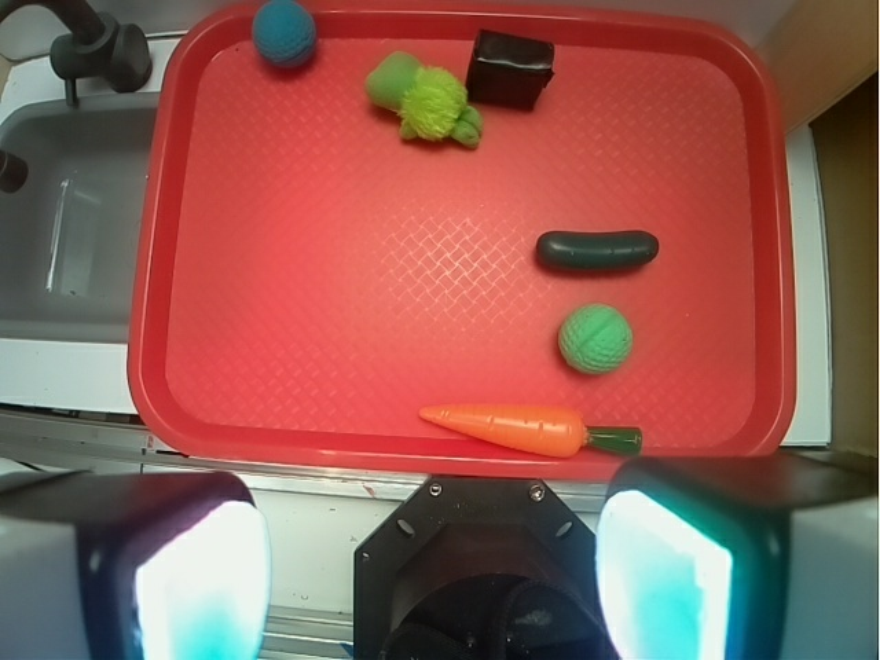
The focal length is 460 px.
1. The black box is how far from the camera? Reply in plain English.
The black box is at a depth of 0.267 m.
2. Can you estimate how wide the pale green ball at (x=597, y=340) actually is? Reply in plain English.
To grasp the pale green ball at (x=597, y=340), the gripper must open about 0.041 m.
3. How far do you reckon the black box at (x=510, y=69) is from the dark navy capsule-shaped toy at (x=597, y=249)? Reply in plain English.
The Euclidean distance from the black box to the dark navy capsule-shaped toy at (x=597, y=249) measures 0.121 m.
4. From where this photo was taken, how far away is the orange carrot? Reply in plain English.
The distance between the camera and the orange carrot comes out to 0.266 m.
